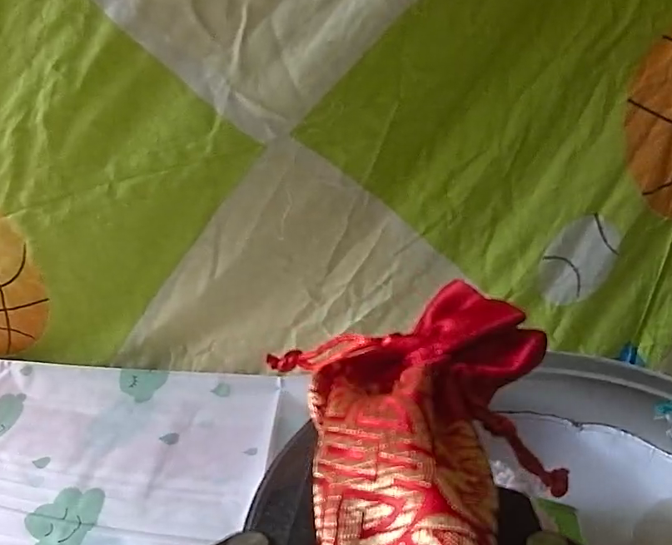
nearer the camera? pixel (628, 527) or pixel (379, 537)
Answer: pixel (379, 537)
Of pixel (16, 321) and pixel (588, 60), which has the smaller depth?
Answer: pixel (588, 60)
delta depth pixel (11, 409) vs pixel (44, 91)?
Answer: around 4.8 cm
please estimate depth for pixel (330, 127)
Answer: around 30.2 cm
